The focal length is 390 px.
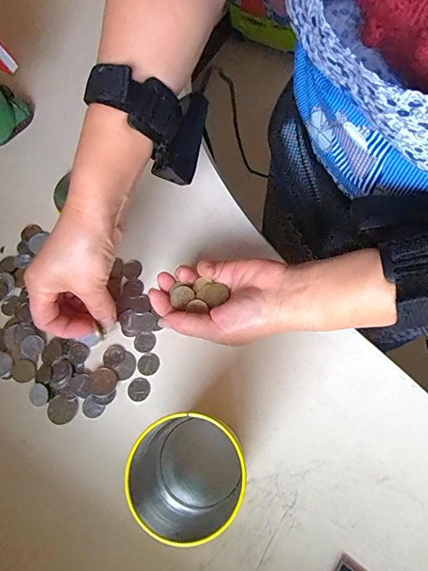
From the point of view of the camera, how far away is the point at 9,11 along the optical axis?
50.0 cm

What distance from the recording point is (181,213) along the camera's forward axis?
39.2 cm

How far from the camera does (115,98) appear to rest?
256 millimetres

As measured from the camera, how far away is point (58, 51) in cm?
49.2

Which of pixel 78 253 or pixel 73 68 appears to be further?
pixel 73 68

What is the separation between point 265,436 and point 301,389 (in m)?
0.049

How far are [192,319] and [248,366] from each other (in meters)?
0.071

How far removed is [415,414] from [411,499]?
0.063 meters

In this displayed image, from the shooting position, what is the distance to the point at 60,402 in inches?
13.12

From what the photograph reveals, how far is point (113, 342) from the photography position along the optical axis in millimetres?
351

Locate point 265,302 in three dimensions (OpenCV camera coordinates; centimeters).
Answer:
(3.7, 1.2, 28.2)

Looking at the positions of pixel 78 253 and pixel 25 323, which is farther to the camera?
pixel 25 323

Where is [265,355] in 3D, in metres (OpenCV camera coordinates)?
(0.045, 0.060, 0.338)

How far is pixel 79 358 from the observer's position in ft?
1.142

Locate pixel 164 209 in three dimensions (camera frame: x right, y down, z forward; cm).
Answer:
(-4.9, -7.5, 39.0)

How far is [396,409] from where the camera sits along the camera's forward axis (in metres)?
0.324

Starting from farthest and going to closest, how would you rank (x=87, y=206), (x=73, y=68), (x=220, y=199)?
(x=73, y=68), (x=220, y=199), (x=87, y=206)

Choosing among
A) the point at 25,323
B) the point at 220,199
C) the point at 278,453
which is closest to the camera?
the point at 278,453

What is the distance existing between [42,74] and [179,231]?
27.7 centimetres

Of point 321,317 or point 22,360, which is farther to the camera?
point 22,360

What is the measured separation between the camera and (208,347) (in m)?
0.345

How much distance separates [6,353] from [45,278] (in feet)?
0.346
